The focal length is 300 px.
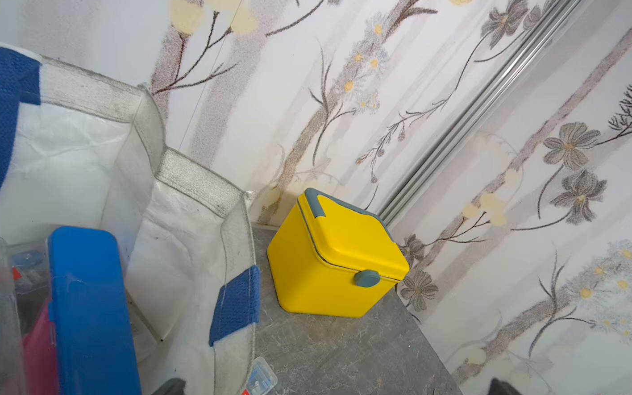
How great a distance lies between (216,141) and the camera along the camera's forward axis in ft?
1.68

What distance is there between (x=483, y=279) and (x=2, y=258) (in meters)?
0.79

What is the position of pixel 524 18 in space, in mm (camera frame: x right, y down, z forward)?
(467, -373, 668)

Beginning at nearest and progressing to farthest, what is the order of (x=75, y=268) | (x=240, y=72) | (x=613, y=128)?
(x=75, y=268)
(x=240, y=72)
(x=613, y=128)

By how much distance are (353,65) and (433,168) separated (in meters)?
0.39

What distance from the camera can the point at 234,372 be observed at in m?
0.15

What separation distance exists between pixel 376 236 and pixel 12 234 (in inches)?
18.18

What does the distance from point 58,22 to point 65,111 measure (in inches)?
7.16

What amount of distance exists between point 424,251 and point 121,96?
0.74 meters

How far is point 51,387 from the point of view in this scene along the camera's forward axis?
0.22 metres

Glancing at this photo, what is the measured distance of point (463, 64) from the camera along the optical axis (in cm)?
67.3

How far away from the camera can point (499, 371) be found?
620 mm

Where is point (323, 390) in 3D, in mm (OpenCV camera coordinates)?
(12, 264, 416)

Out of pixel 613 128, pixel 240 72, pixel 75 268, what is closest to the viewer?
pixel 75 268

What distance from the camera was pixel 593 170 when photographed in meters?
0.58

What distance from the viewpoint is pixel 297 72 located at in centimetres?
50.7

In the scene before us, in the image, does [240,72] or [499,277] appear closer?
[240,72]

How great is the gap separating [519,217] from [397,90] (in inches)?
15.34

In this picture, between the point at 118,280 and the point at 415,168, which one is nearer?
the point at 118,280

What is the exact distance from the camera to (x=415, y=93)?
0.66m

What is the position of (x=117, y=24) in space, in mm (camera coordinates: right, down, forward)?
(-223, -181, 372)

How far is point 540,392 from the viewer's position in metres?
0.56

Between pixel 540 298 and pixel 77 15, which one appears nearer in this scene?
pixel 77 15
